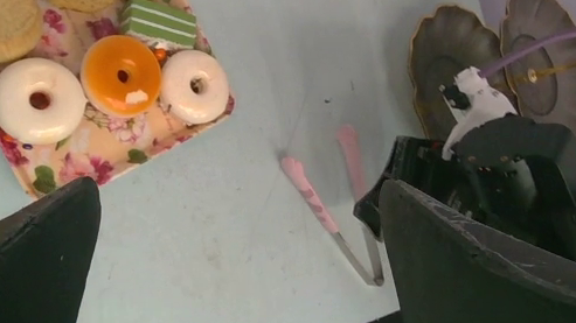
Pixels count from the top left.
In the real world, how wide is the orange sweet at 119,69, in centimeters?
It's about 6.7 centimeters across.
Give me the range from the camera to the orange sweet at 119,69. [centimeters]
It's roughly 42.6 centimeters from the lens.
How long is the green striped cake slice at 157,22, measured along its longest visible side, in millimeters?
My estimate is 69 millimeters.
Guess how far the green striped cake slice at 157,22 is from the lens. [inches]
The camera is 17.8 inches from the green striped cake slice at 157,22.
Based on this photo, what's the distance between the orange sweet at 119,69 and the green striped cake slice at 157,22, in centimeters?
5.9 centimeters or so.
